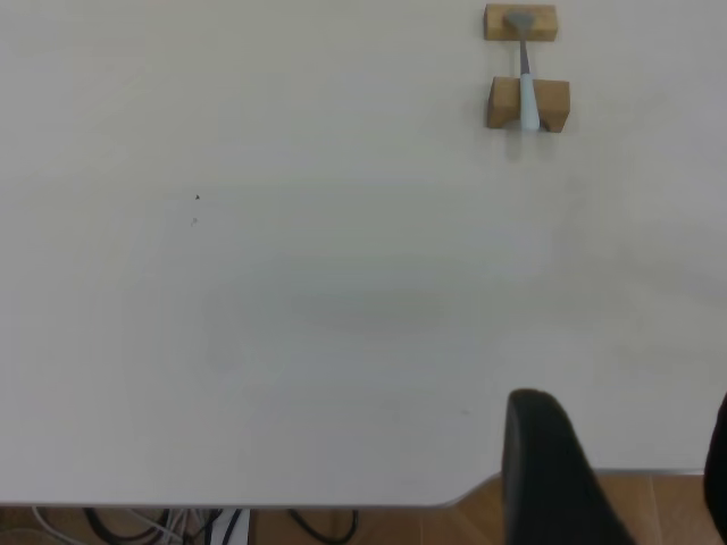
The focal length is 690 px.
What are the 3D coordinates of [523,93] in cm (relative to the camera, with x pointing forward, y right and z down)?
(54.6, 11.8, -14.6)

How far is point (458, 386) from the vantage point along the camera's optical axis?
0.483 m

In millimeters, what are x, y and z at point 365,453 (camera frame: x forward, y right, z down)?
(466, -4, 116)

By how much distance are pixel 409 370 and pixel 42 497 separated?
256mm

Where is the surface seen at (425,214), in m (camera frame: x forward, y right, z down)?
(0.541, 0.042, -0.052)

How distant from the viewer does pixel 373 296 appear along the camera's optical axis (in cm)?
51.2

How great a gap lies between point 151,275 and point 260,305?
87 mm

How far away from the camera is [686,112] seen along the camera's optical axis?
1.884 feet

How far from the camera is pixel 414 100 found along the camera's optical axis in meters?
0.587

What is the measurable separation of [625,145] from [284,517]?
1151mm

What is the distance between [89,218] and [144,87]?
0.131m

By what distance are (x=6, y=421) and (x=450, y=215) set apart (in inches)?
13.76

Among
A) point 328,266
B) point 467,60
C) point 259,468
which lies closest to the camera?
point 259,468

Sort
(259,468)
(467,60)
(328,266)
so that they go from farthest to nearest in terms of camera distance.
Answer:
(467,60), (328,266), (259,468)

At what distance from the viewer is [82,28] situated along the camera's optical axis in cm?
62.8

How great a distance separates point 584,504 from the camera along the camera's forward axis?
88 millimetres

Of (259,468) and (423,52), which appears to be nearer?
(259,468)

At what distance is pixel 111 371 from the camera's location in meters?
0.493

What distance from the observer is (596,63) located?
1.963ft

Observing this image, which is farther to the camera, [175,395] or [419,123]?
[419,123]

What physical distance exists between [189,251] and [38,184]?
14.1 centimetres

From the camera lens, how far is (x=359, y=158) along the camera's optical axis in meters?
0.564

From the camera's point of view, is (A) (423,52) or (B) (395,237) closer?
(B) (395,237)
